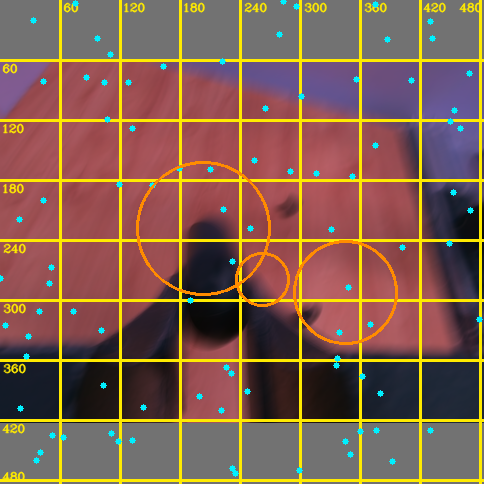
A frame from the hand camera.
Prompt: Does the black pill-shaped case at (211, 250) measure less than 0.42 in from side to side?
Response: No

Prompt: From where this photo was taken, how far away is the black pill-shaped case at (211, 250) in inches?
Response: 4.9 in

